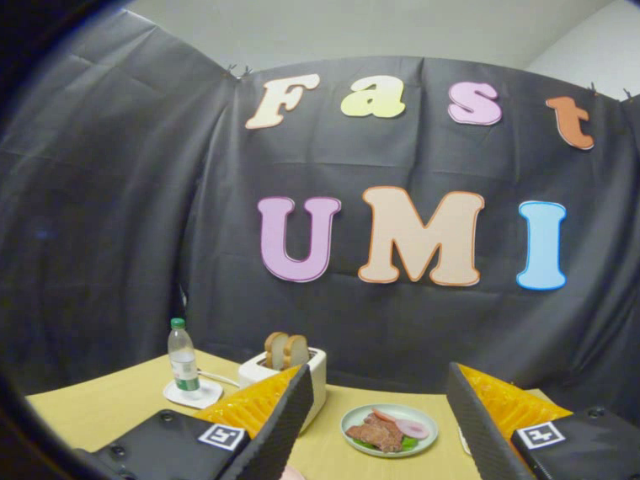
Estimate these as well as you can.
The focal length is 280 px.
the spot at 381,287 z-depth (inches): 31.2
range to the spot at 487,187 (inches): 27.8
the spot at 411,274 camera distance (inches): 30.0
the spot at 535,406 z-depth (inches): 2.5
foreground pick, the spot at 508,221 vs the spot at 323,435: spot at 323,435
